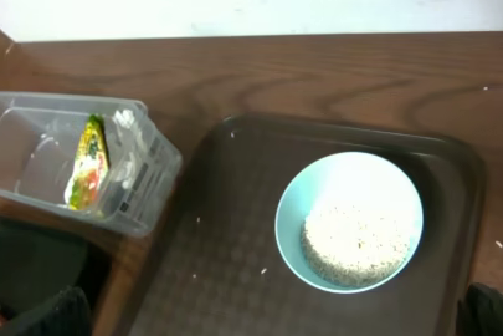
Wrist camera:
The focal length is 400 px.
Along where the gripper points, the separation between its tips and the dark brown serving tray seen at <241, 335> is 199 millimeters.
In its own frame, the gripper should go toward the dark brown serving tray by 25 millimeters to the left and 214 millimeters down.
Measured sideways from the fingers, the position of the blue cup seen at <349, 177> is 72 millimeters to the right.
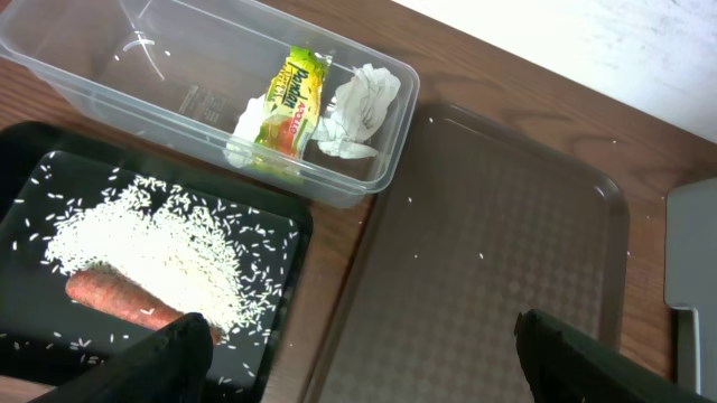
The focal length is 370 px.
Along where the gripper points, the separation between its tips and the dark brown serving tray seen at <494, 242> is 275 millimeters.
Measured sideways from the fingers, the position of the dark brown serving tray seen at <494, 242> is 149 millimeters to the right.
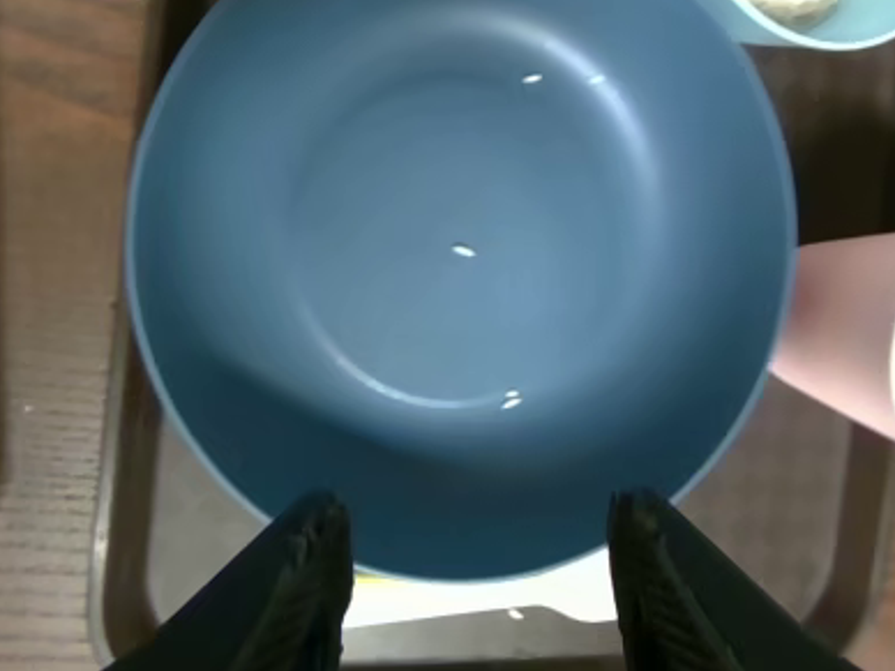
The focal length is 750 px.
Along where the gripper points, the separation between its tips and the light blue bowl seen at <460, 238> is 170 millimeters.
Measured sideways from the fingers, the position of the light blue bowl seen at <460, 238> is 4 millimeters to the left.
